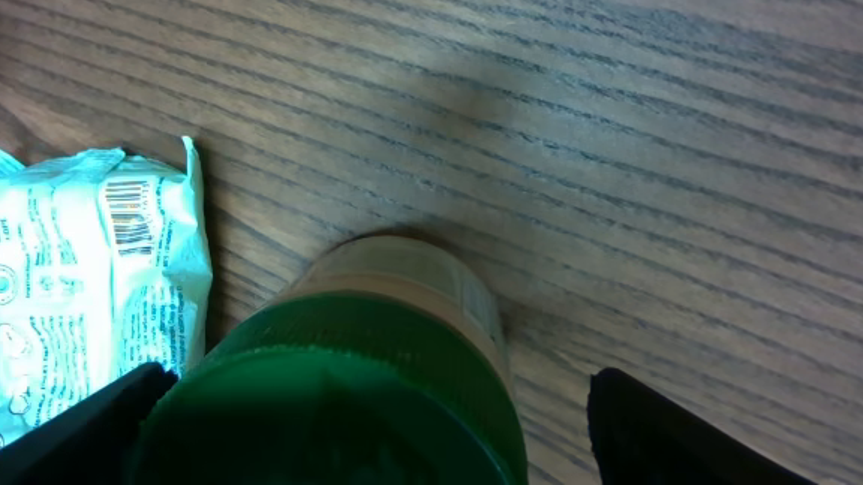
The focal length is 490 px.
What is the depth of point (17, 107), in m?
0.163
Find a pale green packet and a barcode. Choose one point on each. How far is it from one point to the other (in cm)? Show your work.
Pale green packet: at (84, 223), depth ≈ 14.2 cm
Barcode: at (126, 193), depth ≈ 13.9 cm
Difference across the image ≈ 1.7 cm
Depth difference = 14.2 − 13.9 = 0.3 cm
Distance = √(difference across the image² + depth difference²) = √(1.7² + 0.3²) = 1.7 cm
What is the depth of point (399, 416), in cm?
6.3
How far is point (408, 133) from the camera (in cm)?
14.5
